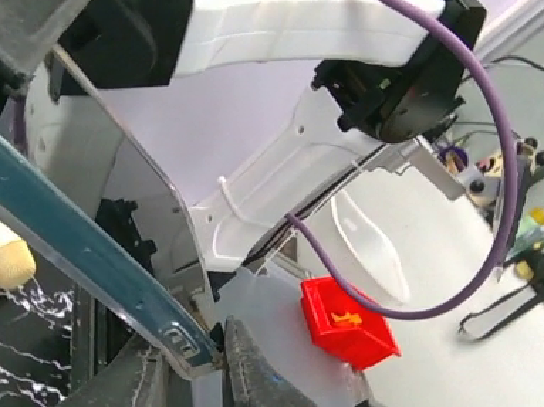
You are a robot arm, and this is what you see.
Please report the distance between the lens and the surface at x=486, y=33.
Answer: Approximately 81.7 cm.
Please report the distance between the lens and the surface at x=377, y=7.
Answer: Approximately 35.4 cm.
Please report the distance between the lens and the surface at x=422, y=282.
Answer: Approximately 248.0 cm.
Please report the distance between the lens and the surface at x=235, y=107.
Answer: Approximately 81.5 cm.
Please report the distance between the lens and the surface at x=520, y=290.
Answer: Approximately 241.0 cm.
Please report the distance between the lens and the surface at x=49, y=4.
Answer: Approximately 11.6 cm.
